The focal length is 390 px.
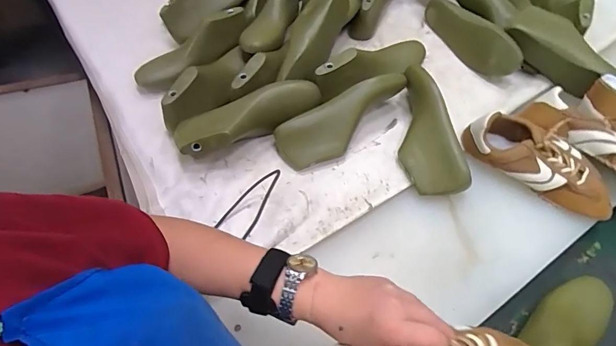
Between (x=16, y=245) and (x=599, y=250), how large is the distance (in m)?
0.805

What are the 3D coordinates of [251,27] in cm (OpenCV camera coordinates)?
(-11.7, -30.3, 80.6)

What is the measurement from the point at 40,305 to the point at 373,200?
0.525 meters

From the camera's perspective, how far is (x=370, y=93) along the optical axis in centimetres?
69.5

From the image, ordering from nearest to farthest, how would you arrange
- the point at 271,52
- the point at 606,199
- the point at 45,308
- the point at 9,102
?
the point at 45,308 < the point at 606,199 < the point at 271,52 < the point at 9,102

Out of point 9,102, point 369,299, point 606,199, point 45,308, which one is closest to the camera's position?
point 45,308

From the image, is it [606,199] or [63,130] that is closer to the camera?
[606,199]

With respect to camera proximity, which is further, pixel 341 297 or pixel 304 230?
pixel 304 230

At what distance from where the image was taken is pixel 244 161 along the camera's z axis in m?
0.700

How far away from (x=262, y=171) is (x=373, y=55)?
32.4 cm

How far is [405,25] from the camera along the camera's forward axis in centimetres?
90.1

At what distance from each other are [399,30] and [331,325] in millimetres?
731

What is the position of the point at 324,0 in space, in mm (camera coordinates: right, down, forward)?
(33, -343, 770)

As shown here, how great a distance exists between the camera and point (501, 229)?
2.093 feet

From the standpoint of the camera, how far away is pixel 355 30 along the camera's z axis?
86.7 centimetres

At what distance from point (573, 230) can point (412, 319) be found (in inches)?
17.97

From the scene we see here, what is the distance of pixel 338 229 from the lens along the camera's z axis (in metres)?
0.625

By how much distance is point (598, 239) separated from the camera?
0.670 m

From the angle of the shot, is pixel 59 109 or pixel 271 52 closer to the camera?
pixel 271 52

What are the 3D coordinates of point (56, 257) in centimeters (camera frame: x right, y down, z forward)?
(-14.5, 4.9, 22.3)

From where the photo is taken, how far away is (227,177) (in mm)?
671

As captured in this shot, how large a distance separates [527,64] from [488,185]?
293 mm

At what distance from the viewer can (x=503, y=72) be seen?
2.614 ft
